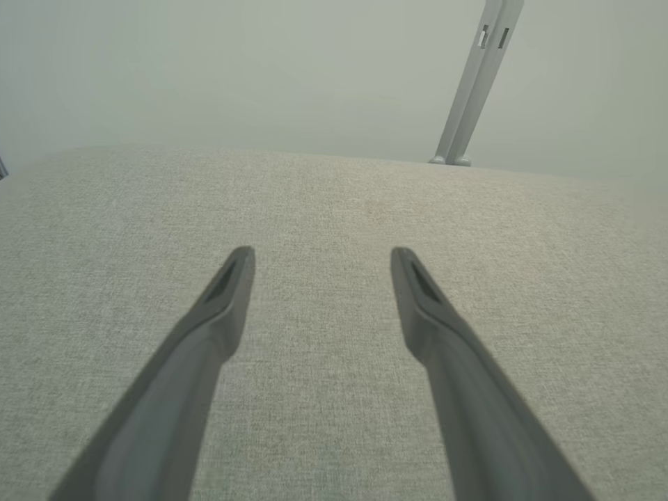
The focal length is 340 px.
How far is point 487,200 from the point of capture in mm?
366

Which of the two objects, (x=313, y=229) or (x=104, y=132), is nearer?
(x=313, y=229)

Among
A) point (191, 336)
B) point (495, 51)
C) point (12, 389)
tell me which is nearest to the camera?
point (191, 336)

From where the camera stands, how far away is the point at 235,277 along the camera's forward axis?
0.290 feet

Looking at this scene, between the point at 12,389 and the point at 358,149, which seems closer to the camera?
the point at 12,389

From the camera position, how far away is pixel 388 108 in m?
0.686

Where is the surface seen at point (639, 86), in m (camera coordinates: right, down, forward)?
(0.640, -0.343, 0.699)

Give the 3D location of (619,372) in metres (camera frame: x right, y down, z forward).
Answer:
(0.183, 0.078, 0.222)

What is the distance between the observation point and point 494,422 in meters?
0.061

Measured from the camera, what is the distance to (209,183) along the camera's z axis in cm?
32.9

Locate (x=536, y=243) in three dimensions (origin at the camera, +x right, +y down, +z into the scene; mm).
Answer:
(182, -6, 312)

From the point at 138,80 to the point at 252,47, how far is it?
0.230m

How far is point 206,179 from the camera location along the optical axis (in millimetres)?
336

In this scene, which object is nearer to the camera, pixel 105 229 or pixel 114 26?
pixel 105 229

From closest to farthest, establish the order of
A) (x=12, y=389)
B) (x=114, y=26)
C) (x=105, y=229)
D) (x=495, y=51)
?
(x=12, y=389)
(x=105, y=229)
(x=114, y=26)
(x=495, y=51)

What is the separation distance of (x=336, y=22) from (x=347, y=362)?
0.599m

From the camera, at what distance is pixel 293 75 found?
2.060 ft

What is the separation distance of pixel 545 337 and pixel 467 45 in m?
0.599

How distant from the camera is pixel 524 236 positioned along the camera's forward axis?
0.319m

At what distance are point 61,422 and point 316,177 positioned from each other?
289 millimetres

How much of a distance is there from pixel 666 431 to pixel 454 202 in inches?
9.10

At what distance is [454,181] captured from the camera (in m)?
0.403

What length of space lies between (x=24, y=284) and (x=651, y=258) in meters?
0.522
